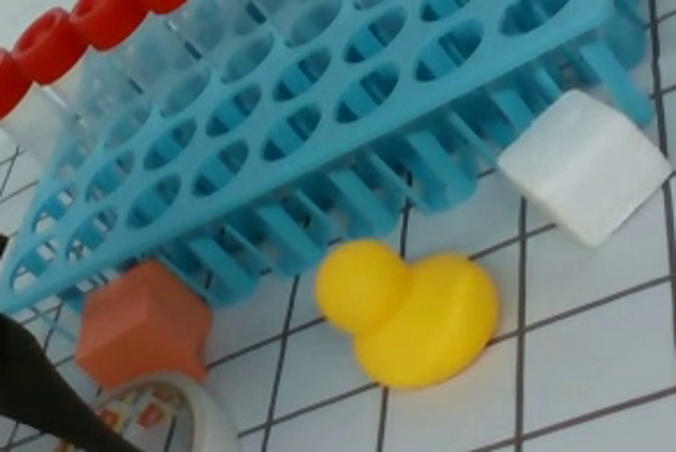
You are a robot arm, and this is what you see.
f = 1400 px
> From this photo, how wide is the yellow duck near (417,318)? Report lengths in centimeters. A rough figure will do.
5 cm
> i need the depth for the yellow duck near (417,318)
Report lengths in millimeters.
394 mm
